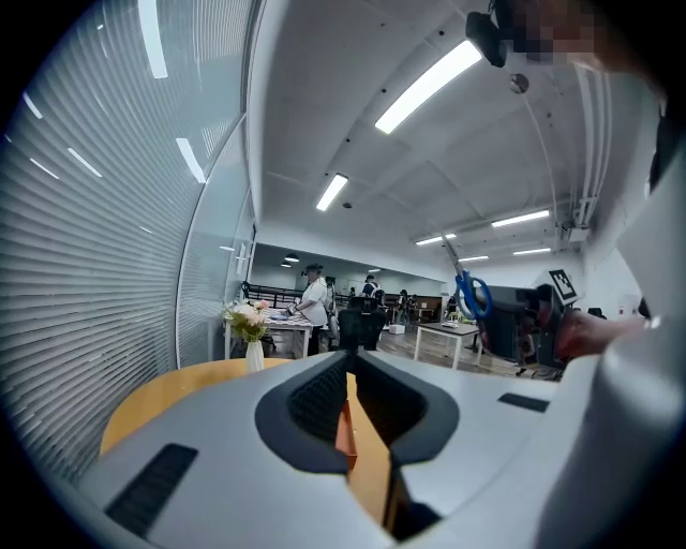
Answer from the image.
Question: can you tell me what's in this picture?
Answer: a fisheye view past a gripper's dark jaws into a bright room with a round wooden table, a vase of flowers, blue-handled scissors, and people working near desks in the background.

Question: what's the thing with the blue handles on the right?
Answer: a pair of scissors

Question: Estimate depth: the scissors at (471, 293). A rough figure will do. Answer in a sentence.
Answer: Measured from the camera, the scissors at (471, 293) is 20 centimeters away.

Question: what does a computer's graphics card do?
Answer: it handles drawing images and video so they can be shown on the screen.

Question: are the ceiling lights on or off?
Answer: they're on

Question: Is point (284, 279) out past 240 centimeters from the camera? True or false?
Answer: true

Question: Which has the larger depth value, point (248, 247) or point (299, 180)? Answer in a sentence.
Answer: Depth comparison of point (248, 247) and point (299, 180): the farther is point (299, 180).

